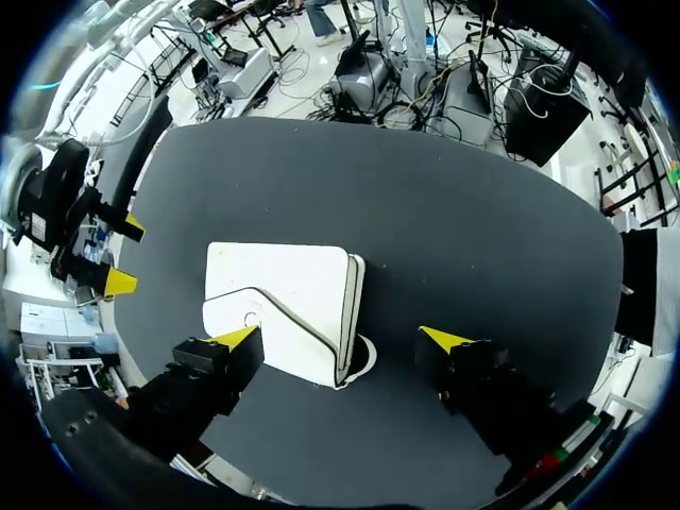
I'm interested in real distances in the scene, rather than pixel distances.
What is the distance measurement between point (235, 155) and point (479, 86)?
94.7 cm

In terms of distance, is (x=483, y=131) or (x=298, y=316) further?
(x=483, y=131)

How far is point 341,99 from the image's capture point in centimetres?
94.5

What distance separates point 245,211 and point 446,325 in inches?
12.32

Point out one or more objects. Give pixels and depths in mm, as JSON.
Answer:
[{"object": "black table", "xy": [457, 244], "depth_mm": 233}, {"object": "bag", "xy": [282, 310], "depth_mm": 212}]

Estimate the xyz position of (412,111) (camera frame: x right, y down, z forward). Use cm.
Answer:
(36.1, -70.0, 91.2)

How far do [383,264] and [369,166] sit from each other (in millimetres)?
127

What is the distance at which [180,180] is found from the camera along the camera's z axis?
15.35 inches

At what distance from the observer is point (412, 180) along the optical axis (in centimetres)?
25.7

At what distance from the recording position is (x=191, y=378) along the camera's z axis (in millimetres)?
55

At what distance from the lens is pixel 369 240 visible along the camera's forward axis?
10.28 inches

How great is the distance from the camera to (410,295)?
0.785 ft

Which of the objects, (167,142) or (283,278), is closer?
(283,278)

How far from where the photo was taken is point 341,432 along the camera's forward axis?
9.09 inches

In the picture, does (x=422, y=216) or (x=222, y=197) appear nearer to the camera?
(x=422, y=216)

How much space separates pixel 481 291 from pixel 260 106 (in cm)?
185.2

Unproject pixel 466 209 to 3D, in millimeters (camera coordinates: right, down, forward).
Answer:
(152, -51, 234)

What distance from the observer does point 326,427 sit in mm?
237
